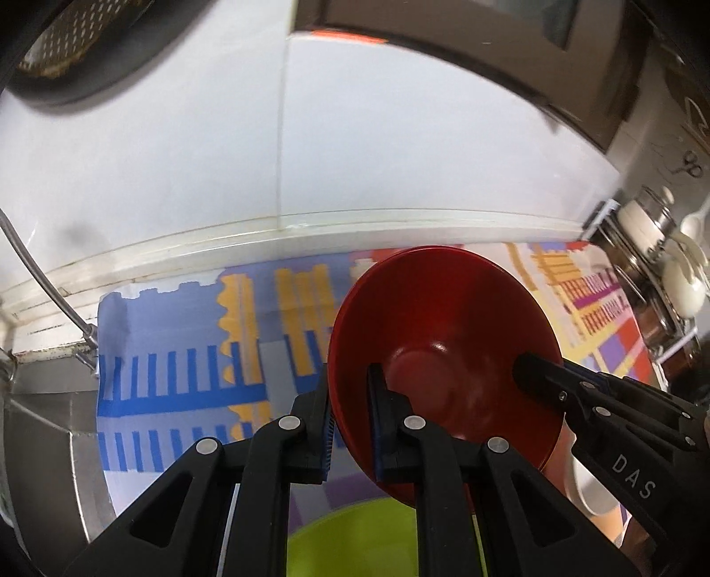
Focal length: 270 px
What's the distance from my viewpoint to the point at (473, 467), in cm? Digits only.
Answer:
5.8
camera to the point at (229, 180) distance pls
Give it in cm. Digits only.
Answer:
20.7
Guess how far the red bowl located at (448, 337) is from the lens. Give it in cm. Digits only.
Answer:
14.1
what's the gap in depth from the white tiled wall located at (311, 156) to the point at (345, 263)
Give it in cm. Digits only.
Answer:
8.6
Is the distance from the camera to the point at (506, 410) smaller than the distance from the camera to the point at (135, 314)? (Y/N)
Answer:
Y
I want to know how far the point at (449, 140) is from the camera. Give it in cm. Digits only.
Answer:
23.6
